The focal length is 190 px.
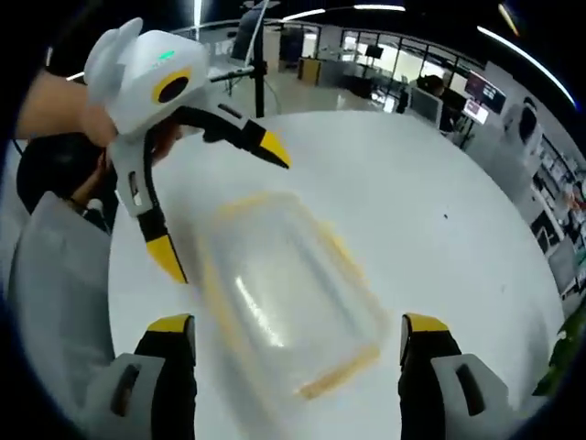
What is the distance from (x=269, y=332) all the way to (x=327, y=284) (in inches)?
3.39

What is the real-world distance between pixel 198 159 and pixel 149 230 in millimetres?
292

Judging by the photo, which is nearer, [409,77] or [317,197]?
[317,197]

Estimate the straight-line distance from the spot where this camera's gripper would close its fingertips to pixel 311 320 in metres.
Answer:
0.08

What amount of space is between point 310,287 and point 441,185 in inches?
16.62

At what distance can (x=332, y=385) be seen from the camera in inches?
5.73

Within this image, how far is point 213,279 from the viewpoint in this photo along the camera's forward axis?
0.693 feet

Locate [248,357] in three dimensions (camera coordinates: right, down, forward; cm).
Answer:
(-4.8, 13.4, 16.1)

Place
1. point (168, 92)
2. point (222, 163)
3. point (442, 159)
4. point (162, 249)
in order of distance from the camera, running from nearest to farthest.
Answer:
point (168, 92), point (162, 249), point (222, 163), point (442, 159)

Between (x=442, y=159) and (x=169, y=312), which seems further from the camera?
(x=442, y=159)

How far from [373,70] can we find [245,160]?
517.2 cm

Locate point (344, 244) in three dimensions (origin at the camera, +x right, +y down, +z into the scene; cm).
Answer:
(6.6, 2.6, 25.5)

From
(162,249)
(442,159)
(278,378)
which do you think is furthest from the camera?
(442,159)

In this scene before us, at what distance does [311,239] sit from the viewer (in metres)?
0.26

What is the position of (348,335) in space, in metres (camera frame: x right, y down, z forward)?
(0.057, 0.119, 0.182)

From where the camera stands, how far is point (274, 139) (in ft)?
0.60

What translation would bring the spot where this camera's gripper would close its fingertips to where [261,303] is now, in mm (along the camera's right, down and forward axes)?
(-49, 31, 72)

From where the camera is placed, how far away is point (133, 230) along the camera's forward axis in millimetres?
241

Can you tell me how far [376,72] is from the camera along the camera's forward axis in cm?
337.0

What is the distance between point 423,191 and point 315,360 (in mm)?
383

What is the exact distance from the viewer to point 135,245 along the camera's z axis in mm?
225

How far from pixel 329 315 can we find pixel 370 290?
0.06 metres

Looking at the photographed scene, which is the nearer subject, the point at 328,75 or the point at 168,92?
the point at 168,92

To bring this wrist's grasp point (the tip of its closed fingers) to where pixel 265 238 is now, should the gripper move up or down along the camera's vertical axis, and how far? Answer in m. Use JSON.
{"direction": "up", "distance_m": 0.038}

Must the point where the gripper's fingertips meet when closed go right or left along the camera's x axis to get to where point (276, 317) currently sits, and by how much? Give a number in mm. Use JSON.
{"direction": "left", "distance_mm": 32}

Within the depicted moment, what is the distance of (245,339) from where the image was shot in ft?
0.57

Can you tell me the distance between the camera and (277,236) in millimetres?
256
